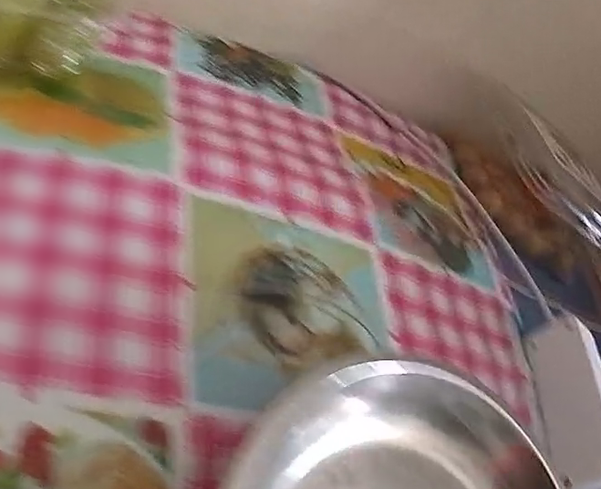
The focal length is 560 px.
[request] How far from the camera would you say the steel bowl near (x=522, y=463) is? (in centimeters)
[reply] about 26.4 centimetres
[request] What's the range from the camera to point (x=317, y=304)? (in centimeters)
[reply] about 27.8 centimetres
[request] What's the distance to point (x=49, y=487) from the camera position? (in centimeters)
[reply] about 15.6 centimetres
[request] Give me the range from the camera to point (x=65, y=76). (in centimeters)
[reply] about 30.0 centimetres
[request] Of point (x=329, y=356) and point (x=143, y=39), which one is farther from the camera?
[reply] point (x=143, y=39)
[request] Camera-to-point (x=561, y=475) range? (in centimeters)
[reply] about 31.6 centimetres
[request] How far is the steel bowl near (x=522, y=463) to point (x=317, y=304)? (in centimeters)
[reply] about 13.6 centimetres
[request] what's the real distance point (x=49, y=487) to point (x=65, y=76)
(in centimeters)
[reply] about 23.8 centimetres
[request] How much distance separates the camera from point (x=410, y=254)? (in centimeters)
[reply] about 35.2 centimetres
